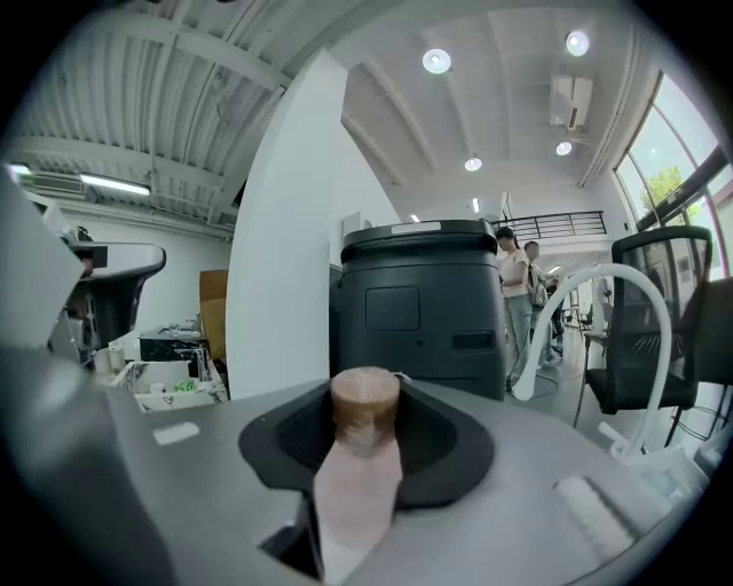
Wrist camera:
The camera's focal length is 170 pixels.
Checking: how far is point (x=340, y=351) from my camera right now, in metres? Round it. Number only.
0.54
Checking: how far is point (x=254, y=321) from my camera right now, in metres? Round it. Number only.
0.33
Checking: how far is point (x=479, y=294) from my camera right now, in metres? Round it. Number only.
0.43
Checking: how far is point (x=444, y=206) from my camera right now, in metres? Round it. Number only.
5.55
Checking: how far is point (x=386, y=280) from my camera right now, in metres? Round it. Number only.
0.50
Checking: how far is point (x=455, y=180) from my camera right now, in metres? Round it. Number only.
4.76
